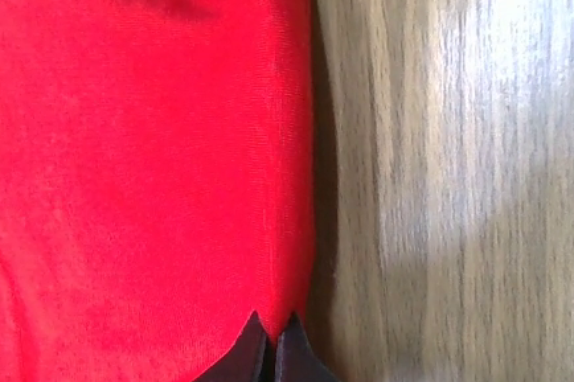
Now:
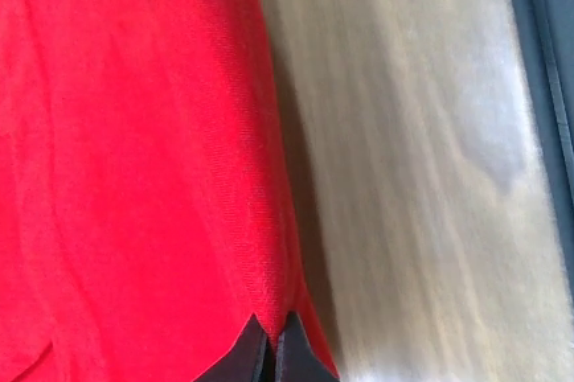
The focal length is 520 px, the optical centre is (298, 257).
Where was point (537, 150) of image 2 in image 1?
out of view
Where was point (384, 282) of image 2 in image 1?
[565, 250]
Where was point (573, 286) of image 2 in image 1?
out of view
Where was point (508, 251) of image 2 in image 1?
out of view
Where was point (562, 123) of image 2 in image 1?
out of view
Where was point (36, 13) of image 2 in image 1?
out of view
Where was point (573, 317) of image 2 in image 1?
out of view
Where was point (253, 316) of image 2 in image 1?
on the gripper
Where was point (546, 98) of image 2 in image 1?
out of view
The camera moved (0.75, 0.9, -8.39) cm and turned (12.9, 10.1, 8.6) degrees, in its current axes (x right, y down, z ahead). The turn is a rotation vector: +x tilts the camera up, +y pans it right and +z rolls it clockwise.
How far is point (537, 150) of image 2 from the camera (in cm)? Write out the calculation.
Match in image 1: out of view, so can't triangulate
Estimated depth ≈ 19.3 cm
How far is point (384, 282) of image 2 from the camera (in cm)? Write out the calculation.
Match in image 1: (565, 250)
Lens distortion: small
Corrected for the turn = (565, 250) rotated by (-12.9, -10.1, -8.6) degrees = (465, 333)
Shift in x = 465 - 384 = 81 px
Pixels from centre = 465 - 298 = 167 px
Depth = (focal length * move right - pixels from centre * move ahead) / shift = (520 * 0.75 - 167 * (-8.39)) / 81 = (390 - (-1401.13)) / 81 = 1791.13 / 81 = 22.1 cm
